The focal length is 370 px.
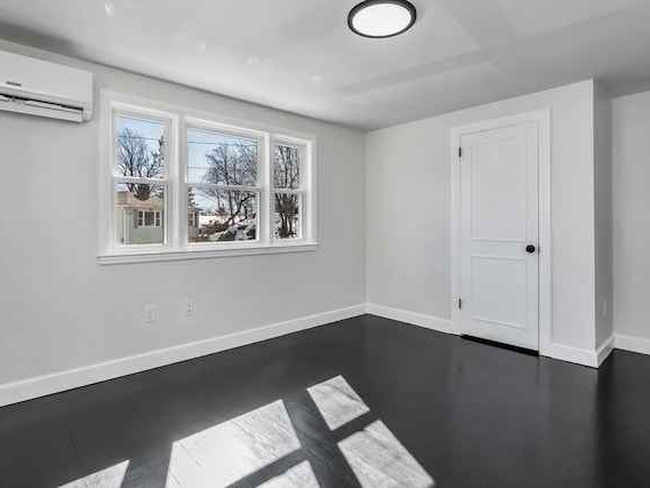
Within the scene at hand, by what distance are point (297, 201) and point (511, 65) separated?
2465 millimetres

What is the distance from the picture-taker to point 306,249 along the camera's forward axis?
4.25 metres

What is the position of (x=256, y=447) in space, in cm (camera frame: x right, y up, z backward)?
(-37, -110, -203)

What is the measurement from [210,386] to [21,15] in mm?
2609

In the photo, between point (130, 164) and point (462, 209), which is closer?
point (130, 164)

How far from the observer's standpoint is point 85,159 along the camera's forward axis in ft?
9.22

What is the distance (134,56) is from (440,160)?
3049mm

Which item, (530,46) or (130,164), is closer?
(530,46)

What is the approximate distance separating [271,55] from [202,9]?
2.08ft

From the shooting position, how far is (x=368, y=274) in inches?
195

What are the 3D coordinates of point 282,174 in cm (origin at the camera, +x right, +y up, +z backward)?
(-47, 77, -416)

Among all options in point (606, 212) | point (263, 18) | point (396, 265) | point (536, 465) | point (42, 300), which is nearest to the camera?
point (536, 465)

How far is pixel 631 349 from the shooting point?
3.44m

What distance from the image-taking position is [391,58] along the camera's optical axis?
2.70m

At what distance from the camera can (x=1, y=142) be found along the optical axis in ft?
8.19

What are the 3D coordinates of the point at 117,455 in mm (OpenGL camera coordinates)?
(-1082, -1101, -1976)

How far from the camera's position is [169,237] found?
3.33 meters

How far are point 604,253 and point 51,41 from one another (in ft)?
15.2

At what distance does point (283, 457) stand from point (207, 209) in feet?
7.80

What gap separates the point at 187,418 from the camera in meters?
2.33

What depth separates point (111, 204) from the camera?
2950 millimetres

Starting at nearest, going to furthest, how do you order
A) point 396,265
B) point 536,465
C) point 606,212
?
point 536,465 < point 606,212 < point 396,265

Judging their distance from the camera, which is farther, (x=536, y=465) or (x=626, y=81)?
(x=626, y=81)
